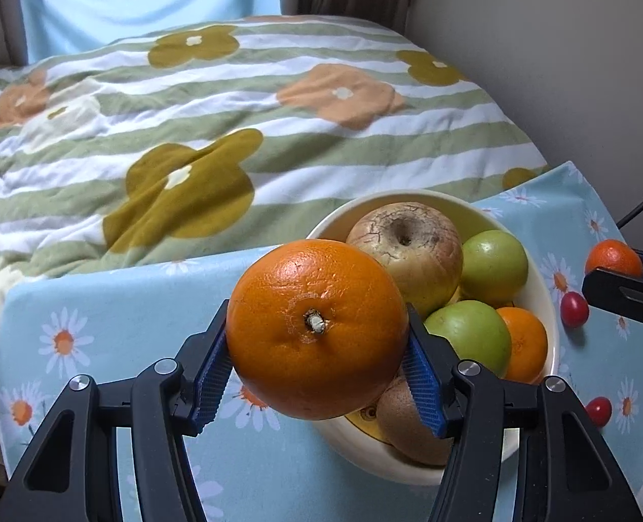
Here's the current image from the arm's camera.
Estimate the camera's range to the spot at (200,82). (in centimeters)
58.9cm
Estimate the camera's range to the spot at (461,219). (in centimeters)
22.6cm
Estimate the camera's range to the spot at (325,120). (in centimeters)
54.7cm
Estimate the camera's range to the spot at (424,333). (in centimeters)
9.6cm
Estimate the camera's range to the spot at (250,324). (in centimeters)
8.2cm
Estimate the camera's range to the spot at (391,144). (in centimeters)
57.1cm
